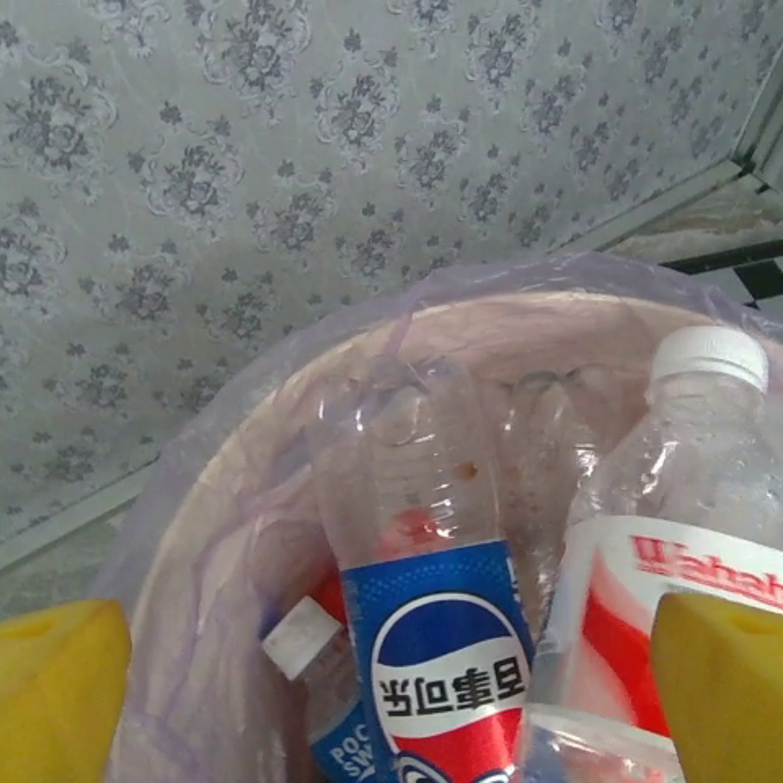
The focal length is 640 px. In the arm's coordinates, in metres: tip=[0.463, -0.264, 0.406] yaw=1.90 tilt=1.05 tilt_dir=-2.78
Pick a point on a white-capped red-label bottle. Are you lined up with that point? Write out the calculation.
White-capped red-label bottle: at (697, 539)
Where the gripper would land if lowered straight down: (409, 728)
Error right in the image ≈ 0.074 m
Error up in the image ≈ 0.037 m
Image right, in the arm's axes = (cos(yaw), sin(yaw)) = (cos(1.90), sin(1.90)) = (-0.323, 0.946)
Image up, in the arm's axes = (-sin(yaw), cos(yaw)) = (-0.946, -0.323)
Move = error right × image right + error up × image up = 0.074 × (-0.323, 0.946) + 0.037 × (-0.946, -0.323) = (-0.059, 0.058) m
Target = tip + move = (0.463, -0.264) + (-0.059, 0.058) = (0.404, -0.206) m
Length of the move = √((-0.059)² + 0.058²) = 0.083 m
Lined up (within 0.02 m)? 0.083 ≥ 0.02, so no
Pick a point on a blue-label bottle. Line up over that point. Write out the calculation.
Blue-label bottle: at (429, 539)
Where the gripper would land if lowered straight down: (409, 728)
Error right in the image ≈ 0.007 m
Error up in the image ≈ 0.052 m
Image right, in the arm's axes = (cos(yaw), sin(yaw)) = (cos(1.90), sin(1.90)) = (-0.323, 0.946)
Image up, in the arm's axes = (-sin(yaw), cos(yaw)) = (-0.946, -0.323)
Move = error right × image right + error up × image up = 0.007 × (-0.323, 0.946) + 0.052 × (-0.946, -0.323) = (-0.051, -0.010) m
Target = tip + move = (0.463, -0.264) + (-0.051, -0.010) = (0.412, -0.274) m
Length of the move = √((-0.051)² + (-0.010)²) = 0.052 m
Lined up before moving (within 0.02 m)? 0.052 ≥ 0.02, so no
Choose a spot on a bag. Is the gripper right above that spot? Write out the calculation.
Bag: at (501, 281)
Where the gripper would land if lowered straight down: (409, 728)
Error right in the image ≈ 0.036 m
Error up in the image ≈ 0.137 m
Image right, in the arm's axes = (cos(yaw), sin(yaw)) = (cos(1.90), sin(1.90)) = (-0.323, 0.946)
Image up, in the arm's axes = (-sin(yaw), cos(yaw)) = (-0.946, -0.323)
Move = error right × image right + error up × image up = 0.036 × (-0.323, 0.946) + 0.137 × (-0.946, -0.323) = (-0.141, -0.010) m
Target = tip + move = (0.463, -0.264) + (-0.141, -0.010) = (0.322, -0.274) m
Length of the move = √((-0.141)² + (-0.010)²) = 0.141 m
Lined up (within 0.02 m)? 0.141 ≥ 0.02, so no
